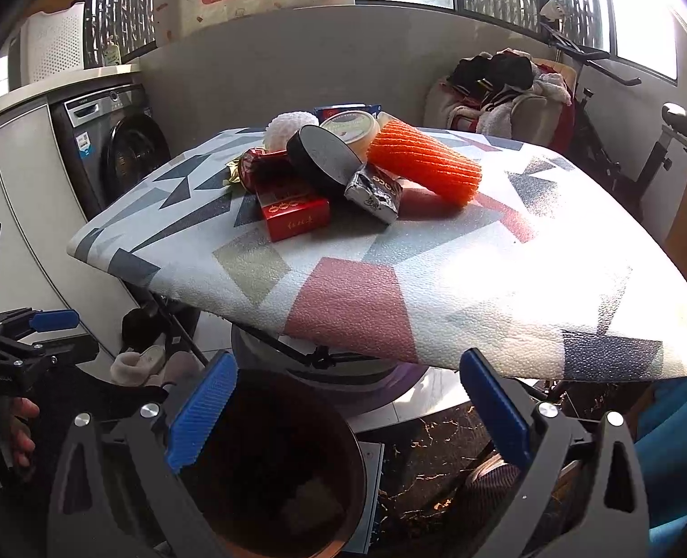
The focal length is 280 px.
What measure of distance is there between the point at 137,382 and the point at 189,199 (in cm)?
61.0

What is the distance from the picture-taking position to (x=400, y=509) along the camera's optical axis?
40.5cm

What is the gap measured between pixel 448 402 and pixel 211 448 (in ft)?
1.671

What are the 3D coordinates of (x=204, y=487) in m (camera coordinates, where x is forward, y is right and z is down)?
(0.282, -0.205, 0.306)

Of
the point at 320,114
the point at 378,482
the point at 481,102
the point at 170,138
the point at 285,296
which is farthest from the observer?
the point at 170,138

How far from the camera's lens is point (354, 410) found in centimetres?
48.6

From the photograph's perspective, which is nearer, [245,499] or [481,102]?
[245,499]

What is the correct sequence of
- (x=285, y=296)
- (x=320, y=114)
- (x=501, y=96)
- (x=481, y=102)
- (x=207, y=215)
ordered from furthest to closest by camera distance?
(x=481, y=102)
(x=501, y=96)
(x=320, y=114)
(x=207, y=215)
(x=285, y=296)

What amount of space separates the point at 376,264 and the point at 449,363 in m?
0.089

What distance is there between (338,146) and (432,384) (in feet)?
1.870

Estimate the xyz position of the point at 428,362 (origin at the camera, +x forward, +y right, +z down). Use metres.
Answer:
(0.151, 0.049, 0.049)

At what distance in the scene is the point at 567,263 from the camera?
0.181 metres

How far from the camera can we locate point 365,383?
471 mm

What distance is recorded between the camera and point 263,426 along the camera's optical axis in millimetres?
357

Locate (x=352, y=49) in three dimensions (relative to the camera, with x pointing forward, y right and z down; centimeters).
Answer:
(92.4, 3.6, -102.1)

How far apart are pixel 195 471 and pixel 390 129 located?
1.659 feet

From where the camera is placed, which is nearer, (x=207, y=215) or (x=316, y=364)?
(x=207, y=215)

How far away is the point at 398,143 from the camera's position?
0.787 feet

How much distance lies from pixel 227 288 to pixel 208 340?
0.678m

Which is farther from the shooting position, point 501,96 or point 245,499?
point 501,96

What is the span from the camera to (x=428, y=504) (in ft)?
1.323

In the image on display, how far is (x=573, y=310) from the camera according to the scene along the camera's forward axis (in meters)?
0.146

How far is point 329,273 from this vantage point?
0.651 feet
